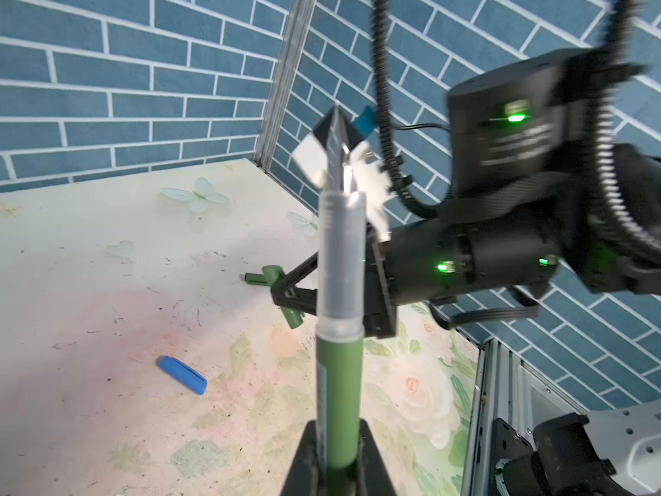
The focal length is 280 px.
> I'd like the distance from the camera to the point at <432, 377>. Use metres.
0.47 metres, roughly.
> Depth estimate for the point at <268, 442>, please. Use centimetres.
I'd say 30 centimetres.
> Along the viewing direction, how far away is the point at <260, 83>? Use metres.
It's roughly 0.65 metres from the lens.
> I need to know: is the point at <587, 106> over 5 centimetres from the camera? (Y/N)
Y
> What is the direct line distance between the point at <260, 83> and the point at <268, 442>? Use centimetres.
About 65 centimetres, straight-line.
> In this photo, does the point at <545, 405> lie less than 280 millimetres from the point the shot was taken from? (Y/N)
N
